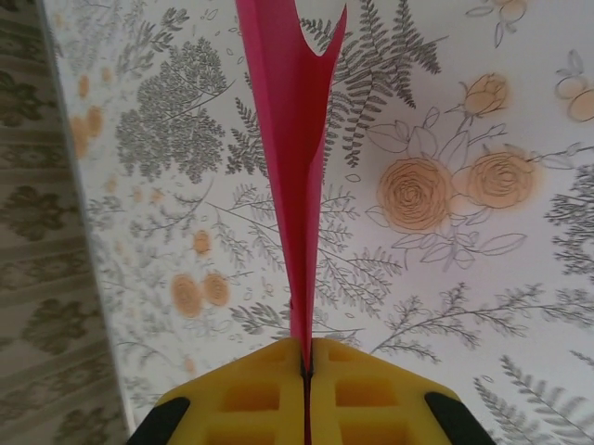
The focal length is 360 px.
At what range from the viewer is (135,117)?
0.323 meters

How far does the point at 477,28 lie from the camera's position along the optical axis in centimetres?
16.5

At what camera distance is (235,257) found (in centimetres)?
27.4

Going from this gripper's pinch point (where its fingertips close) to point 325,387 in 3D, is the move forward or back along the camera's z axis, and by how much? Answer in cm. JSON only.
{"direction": "back", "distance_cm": 2.8}

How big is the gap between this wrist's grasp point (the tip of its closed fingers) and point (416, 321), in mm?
126

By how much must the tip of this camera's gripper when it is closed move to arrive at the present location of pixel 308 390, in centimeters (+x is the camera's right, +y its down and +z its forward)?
(0.0, -0.3, -2.6)

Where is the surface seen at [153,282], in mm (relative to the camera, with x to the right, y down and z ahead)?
(-138, 56, 340)

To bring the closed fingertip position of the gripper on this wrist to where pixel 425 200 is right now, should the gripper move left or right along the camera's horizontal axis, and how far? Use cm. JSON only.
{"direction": "right", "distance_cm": 6.4}

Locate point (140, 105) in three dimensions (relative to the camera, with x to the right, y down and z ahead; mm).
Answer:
(-140, -104, 316)

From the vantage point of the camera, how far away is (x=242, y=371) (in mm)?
72

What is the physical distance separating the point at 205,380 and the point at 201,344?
0.263m

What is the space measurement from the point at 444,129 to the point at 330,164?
0.066 meters

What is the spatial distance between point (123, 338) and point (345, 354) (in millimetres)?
380

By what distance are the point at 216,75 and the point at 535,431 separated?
0.935 ft

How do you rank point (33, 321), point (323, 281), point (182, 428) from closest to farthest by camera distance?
point (182, 428) → point (323, 281) → point (33, 321)

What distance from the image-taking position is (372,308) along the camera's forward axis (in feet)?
0.705

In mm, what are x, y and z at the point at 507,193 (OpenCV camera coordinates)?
(97, -14, 167)

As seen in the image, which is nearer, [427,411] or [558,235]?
[427,411]

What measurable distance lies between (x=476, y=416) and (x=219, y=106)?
25.2cm

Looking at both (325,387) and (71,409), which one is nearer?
(325,387)

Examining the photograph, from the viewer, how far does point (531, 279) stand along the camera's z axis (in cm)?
16.6

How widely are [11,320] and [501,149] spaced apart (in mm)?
498

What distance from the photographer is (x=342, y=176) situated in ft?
0.703

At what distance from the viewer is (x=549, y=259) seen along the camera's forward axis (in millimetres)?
161

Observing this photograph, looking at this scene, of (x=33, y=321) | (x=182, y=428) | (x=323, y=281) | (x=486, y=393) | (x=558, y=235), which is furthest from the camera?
(x=33, y=321)

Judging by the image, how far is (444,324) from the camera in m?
0.192

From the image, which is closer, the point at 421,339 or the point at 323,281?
the point at 421,339
